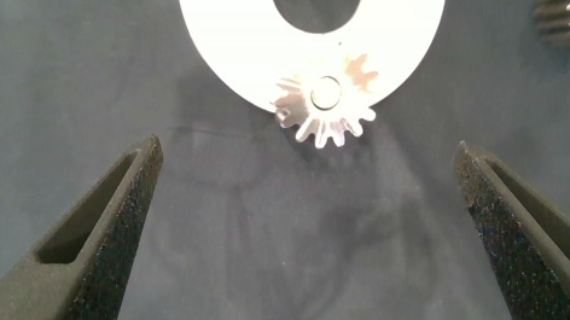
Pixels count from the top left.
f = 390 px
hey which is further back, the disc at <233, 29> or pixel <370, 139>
pixel <370, 139>
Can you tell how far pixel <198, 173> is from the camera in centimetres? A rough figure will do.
22
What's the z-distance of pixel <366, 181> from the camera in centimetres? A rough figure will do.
24
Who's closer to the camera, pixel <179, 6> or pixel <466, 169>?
pixel <466, 169>
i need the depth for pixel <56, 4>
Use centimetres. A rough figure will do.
19
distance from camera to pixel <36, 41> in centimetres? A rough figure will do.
19
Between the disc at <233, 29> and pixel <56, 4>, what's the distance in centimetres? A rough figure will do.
9
